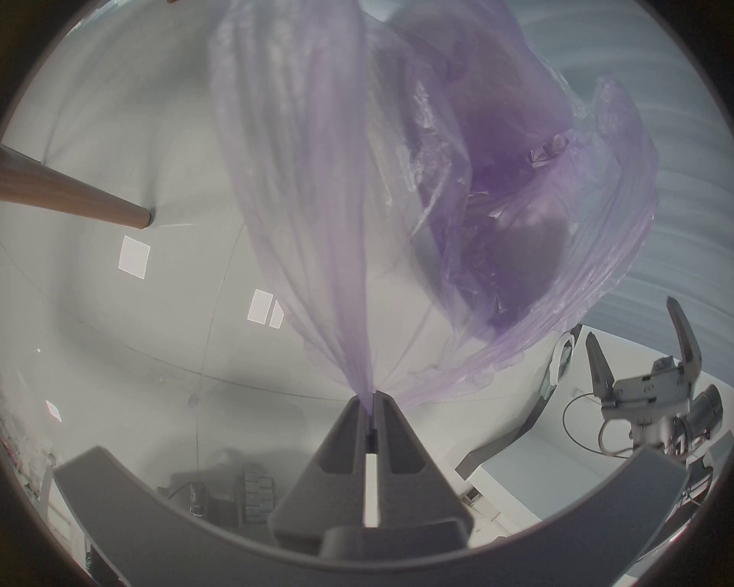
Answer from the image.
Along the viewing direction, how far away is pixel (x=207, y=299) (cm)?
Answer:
It's 23.5 centimetres away.
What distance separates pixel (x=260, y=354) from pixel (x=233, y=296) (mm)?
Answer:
Around 102 millimetres.
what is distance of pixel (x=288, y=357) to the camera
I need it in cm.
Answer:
Pixel (x=288, y=357) sits about 30.9 centimetres away.
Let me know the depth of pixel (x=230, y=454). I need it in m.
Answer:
The camera is 0.295 metres from pixel (x=230, y=454).
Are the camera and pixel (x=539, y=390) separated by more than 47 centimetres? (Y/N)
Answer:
Y
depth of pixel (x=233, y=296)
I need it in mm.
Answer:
It's roughly 251 millimetres from the lens.
